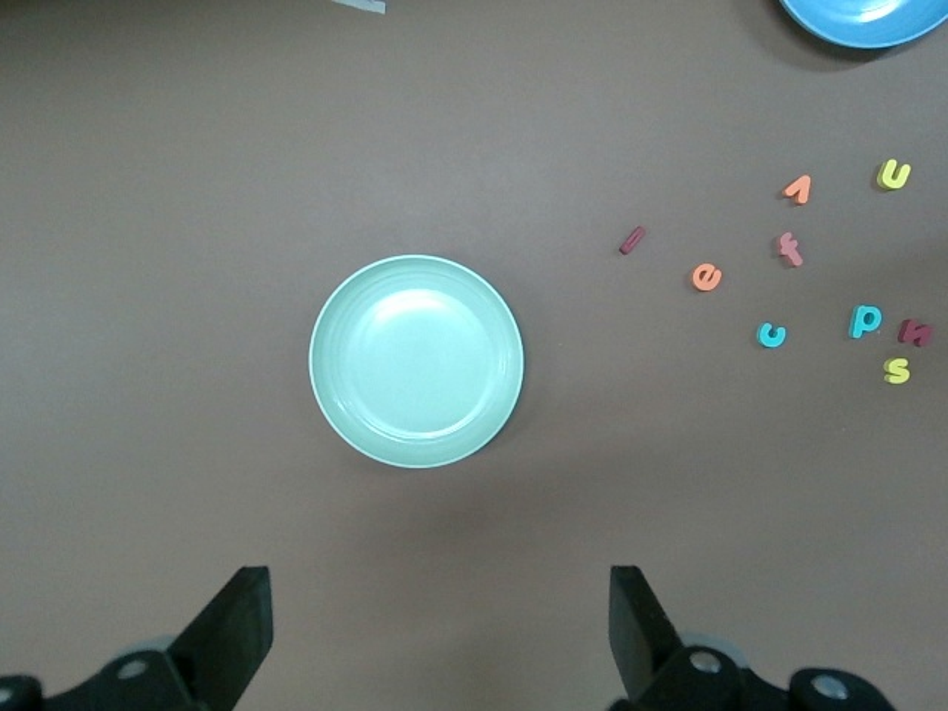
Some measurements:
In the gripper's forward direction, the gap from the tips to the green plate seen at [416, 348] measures 38.6cm.
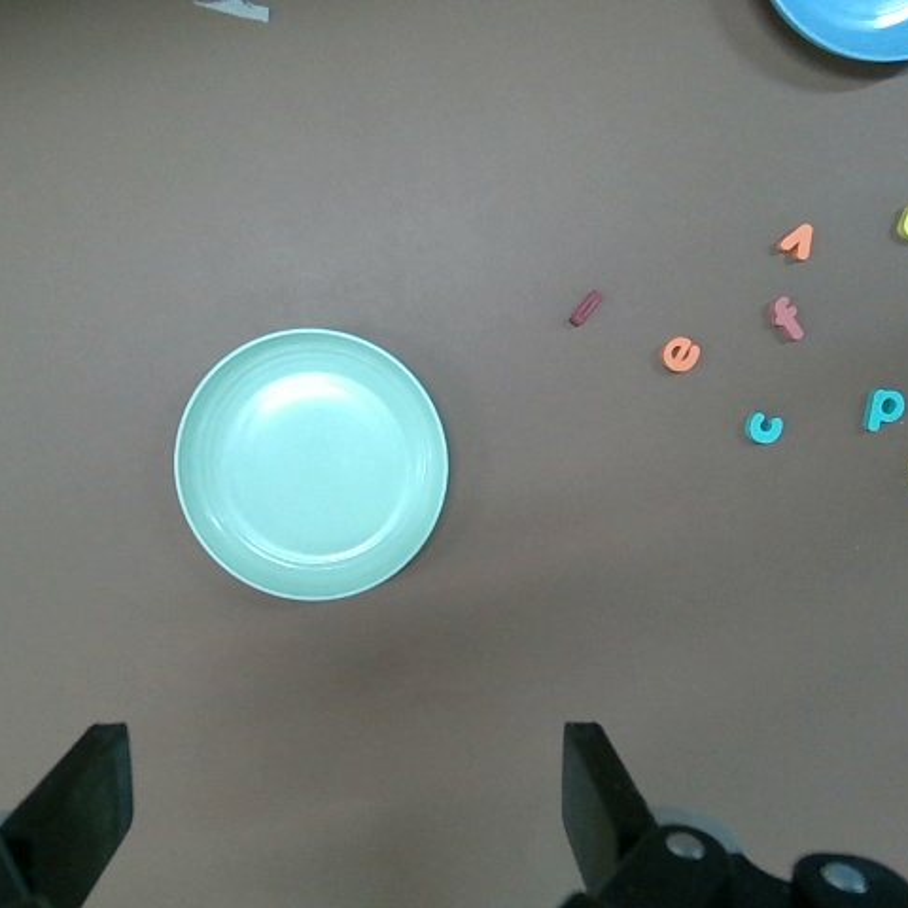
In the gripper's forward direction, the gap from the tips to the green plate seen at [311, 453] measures 38.6cm.
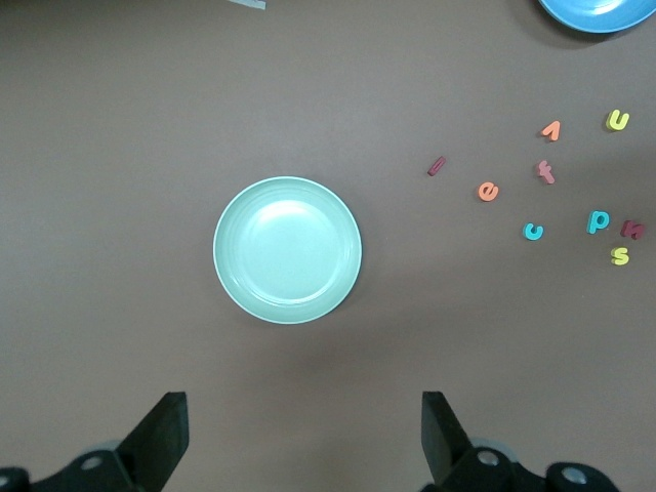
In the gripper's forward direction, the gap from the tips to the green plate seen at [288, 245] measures 38.6cm.
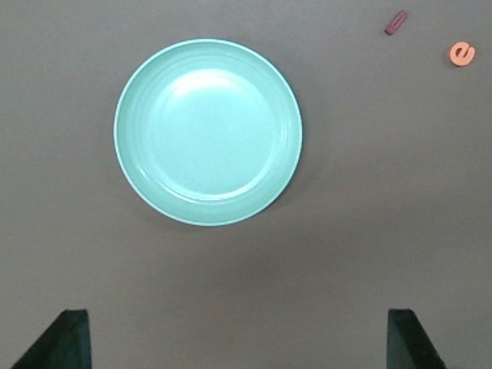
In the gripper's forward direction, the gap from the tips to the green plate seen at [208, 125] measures 38.6cm.
